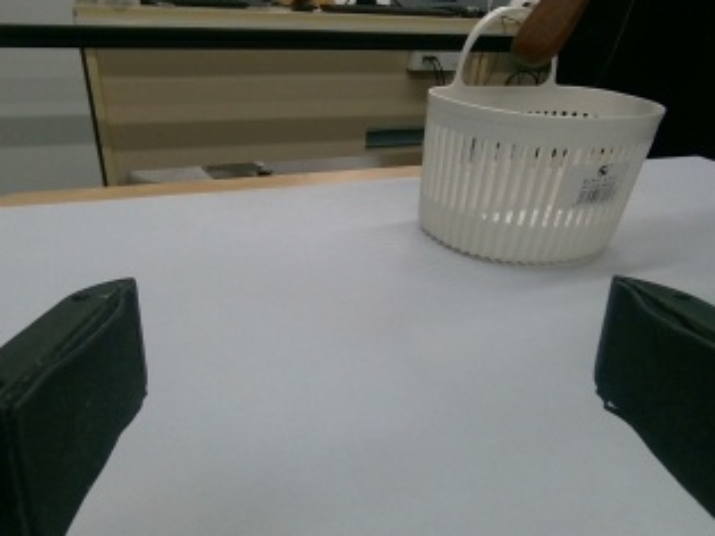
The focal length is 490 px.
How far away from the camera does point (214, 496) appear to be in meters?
0.171

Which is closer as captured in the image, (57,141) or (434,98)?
(434,98)

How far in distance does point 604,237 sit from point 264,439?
282 millimetres

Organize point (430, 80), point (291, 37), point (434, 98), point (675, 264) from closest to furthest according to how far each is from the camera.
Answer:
point (434, 98) → point (675, 264) → point (291, 37) → point (430, 80)

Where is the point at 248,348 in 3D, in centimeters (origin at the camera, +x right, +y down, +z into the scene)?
(-5.5, 4.1, 24.5)

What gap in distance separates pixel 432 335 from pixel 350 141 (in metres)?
1.411

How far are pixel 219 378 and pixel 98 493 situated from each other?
0.070 metres

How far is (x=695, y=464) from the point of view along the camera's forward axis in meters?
0.077

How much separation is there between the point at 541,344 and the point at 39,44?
1029 millimetres

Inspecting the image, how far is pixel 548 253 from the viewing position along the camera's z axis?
0.344 meters

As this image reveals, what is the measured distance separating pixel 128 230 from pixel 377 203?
8.18 inches

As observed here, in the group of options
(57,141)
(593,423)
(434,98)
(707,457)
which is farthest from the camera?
(57,141)

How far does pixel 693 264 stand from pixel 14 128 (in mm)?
1406

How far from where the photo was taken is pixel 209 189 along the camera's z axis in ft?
1.610

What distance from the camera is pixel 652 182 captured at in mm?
542

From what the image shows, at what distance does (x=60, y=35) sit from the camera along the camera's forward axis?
2.901ft

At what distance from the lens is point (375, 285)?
1.024 feet

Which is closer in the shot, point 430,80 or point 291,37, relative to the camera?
point 291,37

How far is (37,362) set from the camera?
0.060 m

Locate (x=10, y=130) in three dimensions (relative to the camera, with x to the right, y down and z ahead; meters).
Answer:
(-0.876, -0.347, 1.165)

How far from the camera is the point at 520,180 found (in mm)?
316

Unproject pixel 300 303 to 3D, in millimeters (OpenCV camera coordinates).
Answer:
(-34, 20, 286)

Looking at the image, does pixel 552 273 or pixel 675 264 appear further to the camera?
pixel 675 264
